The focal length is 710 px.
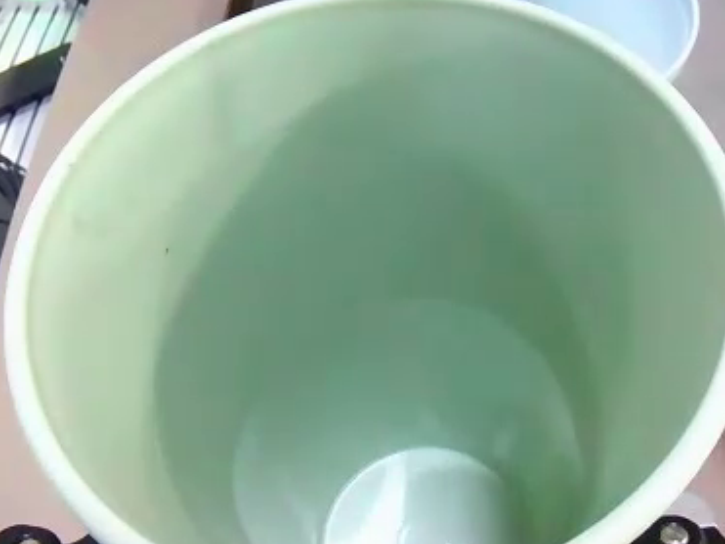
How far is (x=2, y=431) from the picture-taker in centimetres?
45.7

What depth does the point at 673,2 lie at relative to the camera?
24.9 cm

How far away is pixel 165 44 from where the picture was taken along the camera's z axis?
0.62 metres

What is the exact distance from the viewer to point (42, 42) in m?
0.81

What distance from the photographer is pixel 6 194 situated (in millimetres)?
692

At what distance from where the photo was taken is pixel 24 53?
80.1 cm

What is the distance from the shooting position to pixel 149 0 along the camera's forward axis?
652mm

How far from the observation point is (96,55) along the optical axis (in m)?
0.61
